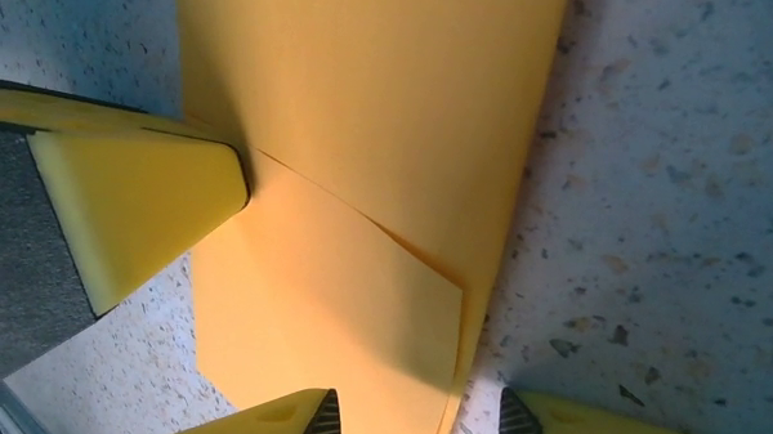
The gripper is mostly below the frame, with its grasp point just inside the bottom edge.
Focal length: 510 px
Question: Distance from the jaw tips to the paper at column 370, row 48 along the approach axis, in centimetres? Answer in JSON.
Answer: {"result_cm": 2.2}

